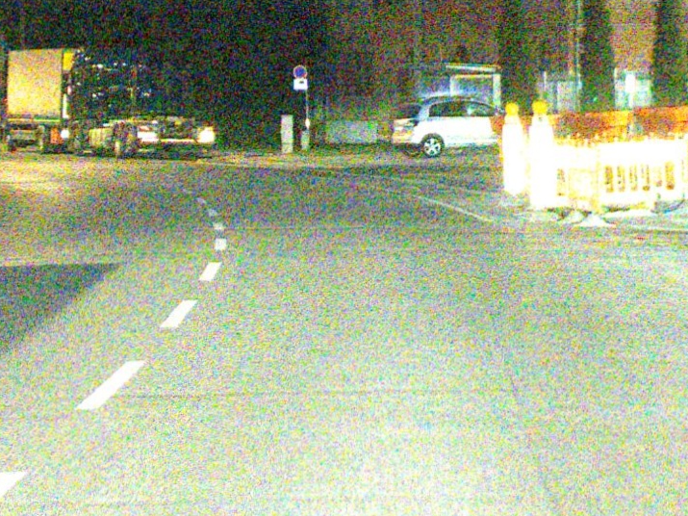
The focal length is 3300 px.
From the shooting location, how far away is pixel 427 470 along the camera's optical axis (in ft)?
46.8

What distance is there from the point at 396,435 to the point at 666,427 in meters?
1.38

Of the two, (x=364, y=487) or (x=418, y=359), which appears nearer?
(x=364, y=487)

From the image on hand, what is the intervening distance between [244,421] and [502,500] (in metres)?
3.52

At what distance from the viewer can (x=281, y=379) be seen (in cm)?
1914

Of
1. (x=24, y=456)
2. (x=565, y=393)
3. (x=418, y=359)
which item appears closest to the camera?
(x=24, y=456)

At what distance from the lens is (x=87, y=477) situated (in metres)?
14.0

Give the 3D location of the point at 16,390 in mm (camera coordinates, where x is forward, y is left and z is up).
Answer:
(18649, 1836, -736)

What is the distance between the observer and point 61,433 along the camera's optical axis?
16052mm

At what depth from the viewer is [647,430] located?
52.9ft

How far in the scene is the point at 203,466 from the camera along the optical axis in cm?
1453

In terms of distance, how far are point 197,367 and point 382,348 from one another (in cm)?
182

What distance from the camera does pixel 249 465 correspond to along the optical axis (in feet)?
47.6

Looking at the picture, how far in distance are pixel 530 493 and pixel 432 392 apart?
4.88 meters

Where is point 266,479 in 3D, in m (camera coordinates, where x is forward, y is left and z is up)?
(13.80, 0.32, -0.92)

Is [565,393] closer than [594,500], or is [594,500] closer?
[594,500]

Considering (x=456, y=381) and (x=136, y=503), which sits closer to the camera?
(x=136, y=503)

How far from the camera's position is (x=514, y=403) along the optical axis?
1765cm

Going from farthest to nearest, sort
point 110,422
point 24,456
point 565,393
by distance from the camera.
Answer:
point 565,393
point 110,422
point 24,456

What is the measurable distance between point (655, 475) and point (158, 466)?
2180mm

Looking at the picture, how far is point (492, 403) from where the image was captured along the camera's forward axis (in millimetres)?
17607

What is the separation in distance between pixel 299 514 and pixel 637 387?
6148 mm

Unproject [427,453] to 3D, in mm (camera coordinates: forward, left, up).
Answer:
(14943, -381, -878)
